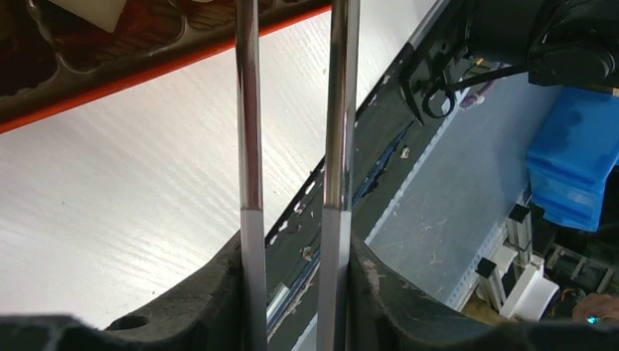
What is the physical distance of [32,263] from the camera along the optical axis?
192 millimetres

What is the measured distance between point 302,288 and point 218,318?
0.293 meters

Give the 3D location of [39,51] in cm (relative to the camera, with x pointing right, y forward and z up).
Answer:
(-8.0, 12.5, 3.7)

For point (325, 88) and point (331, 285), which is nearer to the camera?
point (331, 285)

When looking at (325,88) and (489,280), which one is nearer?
(325,88)

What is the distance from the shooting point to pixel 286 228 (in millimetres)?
317

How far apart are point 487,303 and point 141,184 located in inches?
34.78

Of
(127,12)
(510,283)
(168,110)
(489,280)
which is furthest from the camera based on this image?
(510,283)

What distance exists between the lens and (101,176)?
0.200m

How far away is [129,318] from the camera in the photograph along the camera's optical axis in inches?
2.90

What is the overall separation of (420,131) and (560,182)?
401 mm

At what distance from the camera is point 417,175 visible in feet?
1.421

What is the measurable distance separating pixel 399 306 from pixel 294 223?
9.53 inches

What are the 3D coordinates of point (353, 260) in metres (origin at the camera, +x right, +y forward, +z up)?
(0.011, 0.110, -0.022)

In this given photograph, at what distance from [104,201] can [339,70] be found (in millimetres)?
149

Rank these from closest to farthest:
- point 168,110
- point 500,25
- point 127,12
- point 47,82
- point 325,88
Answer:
point 47,82 < point 127,12 < point 168,110 < point 325,88 < point 500,25

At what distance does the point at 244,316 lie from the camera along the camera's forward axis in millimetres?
92

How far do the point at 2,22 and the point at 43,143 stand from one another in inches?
2.65

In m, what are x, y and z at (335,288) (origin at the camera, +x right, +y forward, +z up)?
(0.006, 0.106, -0.028)

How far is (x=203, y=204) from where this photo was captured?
0.251 meters

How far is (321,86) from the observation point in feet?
0.936

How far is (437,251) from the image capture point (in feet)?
1.839
